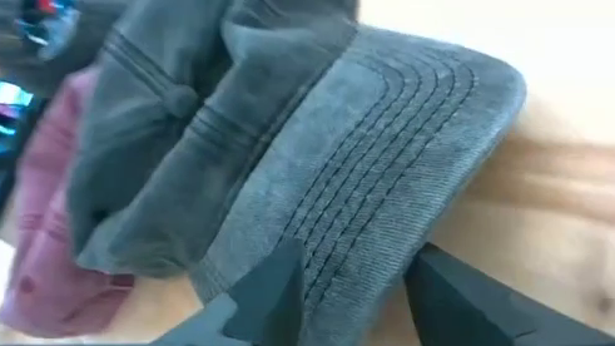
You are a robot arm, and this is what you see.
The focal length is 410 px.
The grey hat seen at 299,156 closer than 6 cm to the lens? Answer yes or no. No.
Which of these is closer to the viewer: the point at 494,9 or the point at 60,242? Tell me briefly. The point at 494,9 is closest.
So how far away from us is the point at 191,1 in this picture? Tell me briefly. Around 16.2 cm.
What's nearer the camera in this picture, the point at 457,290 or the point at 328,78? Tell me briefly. The point at 457,290 is nearer.
